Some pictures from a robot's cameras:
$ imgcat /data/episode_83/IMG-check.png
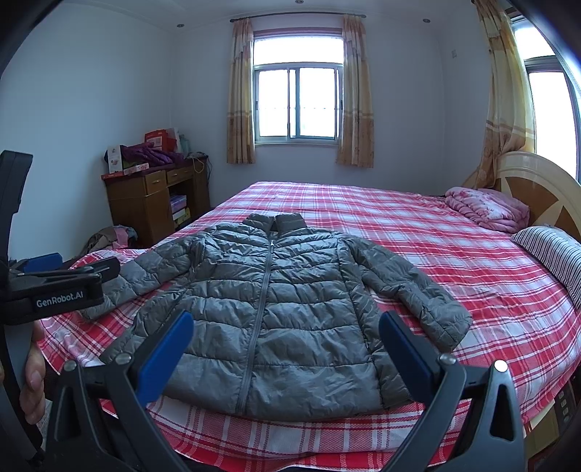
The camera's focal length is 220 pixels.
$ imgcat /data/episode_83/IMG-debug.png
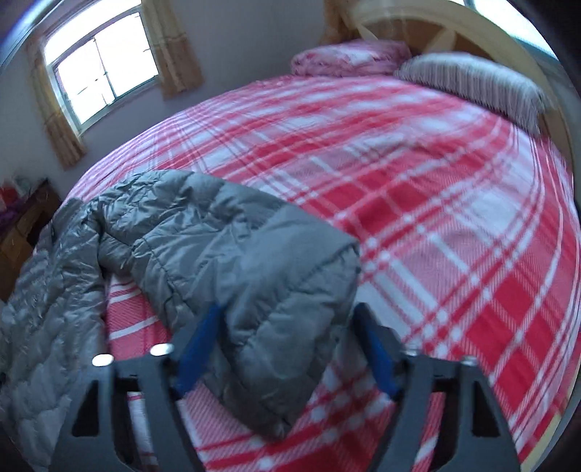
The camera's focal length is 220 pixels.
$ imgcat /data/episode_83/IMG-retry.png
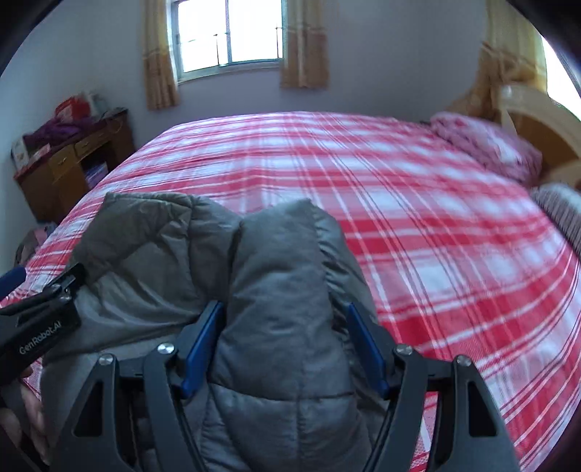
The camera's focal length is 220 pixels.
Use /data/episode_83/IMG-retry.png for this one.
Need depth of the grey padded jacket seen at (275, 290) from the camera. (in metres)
0.11 meters.
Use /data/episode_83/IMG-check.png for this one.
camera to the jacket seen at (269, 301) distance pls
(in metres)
0.42 meters.
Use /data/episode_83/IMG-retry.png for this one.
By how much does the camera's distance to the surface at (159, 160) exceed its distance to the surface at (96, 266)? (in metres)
0.47 meters.
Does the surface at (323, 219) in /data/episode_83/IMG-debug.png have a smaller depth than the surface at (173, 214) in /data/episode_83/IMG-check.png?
Yes.
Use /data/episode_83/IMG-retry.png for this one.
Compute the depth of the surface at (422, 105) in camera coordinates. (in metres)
1.53 meters.
